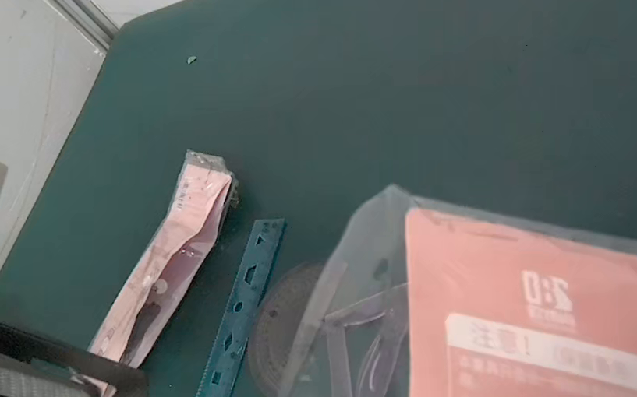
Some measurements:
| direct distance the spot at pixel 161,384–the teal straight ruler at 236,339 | 7.6cm. |
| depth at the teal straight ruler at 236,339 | 37.0cm. |
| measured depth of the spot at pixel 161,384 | 38.5cm. |
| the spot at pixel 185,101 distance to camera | 59.3cm. |
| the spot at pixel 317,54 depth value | 50.5cm. |
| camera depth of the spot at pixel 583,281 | 15.2cm. |
